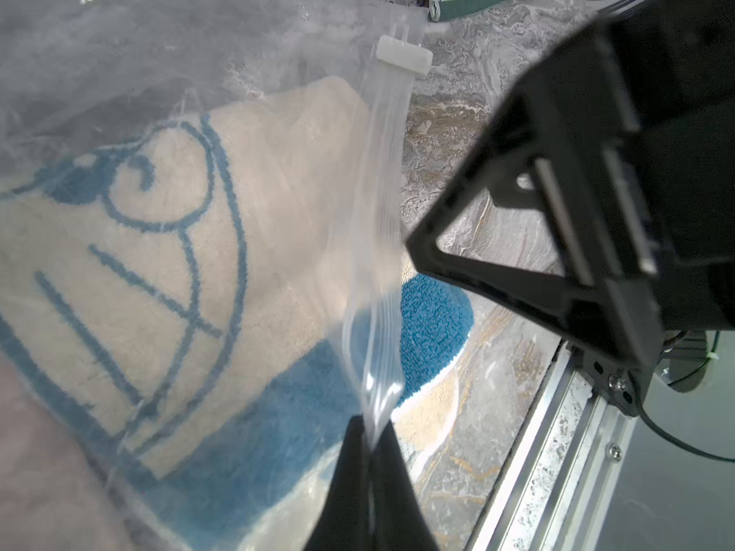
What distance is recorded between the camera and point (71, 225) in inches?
6.44

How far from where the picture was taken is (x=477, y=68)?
266 mm

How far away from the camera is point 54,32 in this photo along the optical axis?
0.18m

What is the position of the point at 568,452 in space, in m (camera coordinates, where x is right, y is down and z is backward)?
(0.153, 0.126, -0.236)

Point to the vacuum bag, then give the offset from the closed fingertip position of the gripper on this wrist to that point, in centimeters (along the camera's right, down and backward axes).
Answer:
[81,70], offset (-16.9, -15.9, -8.2)

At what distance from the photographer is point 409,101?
24.0cm

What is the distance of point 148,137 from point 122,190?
0.03 meters

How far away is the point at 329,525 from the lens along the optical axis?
6.0 cm

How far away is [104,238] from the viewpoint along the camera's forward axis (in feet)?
0.54

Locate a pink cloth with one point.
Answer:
(1, 429)

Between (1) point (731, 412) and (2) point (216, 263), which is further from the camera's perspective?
(1) point (731, 412)

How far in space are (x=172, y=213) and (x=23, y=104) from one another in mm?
96

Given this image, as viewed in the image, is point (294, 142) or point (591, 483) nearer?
point (294, 142)

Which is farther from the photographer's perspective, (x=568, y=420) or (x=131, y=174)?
(x=568, y=420)

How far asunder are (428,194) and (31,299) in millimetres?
234

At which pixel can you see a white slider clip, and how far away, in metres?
[404,56], 0.245 metres

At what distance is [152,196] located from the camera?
174mm

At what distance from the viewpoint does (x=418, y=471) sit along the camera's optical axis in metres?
0.20

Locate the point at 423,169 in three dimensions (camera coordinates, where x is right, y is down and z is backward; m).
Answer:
(0.044, -0.078, -0.235)

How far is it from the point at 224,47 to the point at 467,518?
33.4 centimetres
